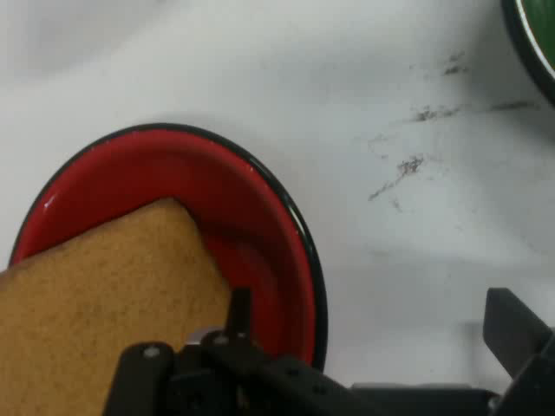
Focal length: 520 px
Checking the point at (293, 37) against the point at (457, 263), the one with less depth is the point at (457, 263).
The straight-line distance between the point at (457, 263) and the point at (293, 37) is one hundred thirty-two millimetres.
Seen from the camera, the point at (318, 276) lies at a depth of two hundred eleven millimetres.
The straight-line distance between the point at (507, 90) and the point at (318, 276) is one hundred ten millimetres.
